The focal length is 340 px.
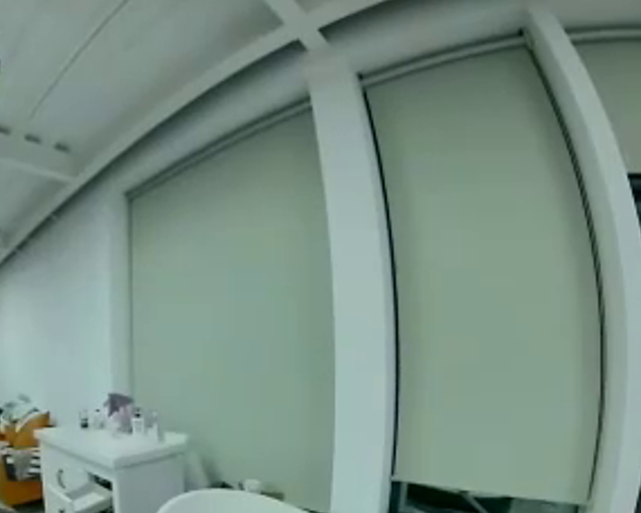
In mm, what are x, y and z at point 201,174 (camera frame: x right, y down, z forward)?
(-698, -539, 2124)

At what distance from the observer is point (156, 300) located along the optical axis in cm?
205.6

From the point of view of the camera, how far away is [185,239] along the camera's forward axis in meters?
2.06

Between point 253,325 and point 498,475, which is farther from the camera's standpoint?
point 253,325

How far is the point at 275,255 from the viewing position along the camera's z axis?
176.3cm

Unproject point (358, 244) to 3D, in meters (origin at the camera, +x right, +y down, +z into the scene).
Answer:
(0.149, -0.049, 1.448)

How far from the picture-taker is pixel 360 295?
1.39 m

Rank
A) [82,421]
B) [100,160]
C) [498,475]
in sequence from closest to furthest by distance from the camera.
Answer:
[498,475], [82,421], [100,160]

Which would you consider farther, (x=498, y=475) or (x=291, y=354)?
(x=291, y=354)

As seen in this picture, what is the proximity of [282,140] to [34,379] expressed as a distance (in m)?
3.13

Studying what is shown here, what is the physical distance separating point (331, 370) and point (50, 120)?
2.33 m

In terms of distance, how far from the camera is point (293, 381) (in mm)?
1550

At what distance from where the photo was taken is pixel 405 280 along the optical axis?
150.3 cm

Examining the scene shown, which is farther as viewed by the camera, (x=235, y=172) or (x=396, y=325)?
(x=235, y=172)

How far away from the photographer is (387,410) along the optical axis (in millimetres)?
1276

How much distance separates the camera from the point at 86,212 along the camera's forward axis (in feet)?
7.88

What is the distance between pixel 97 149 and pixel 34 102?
53.6 centimetres

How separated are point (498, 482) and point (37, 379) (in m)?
3.69

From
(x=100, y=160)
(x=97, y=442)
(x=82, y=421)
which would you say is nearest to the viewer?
(x=97, y=442)

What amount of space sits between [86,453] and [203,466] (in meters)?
0.70

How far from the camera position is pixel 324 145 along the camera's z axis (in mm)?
1622

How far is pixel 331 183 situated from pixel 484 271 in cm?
68.9

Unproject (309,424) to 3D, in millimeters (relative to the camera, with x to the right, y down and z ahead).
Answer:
(-15, 747, 1462)
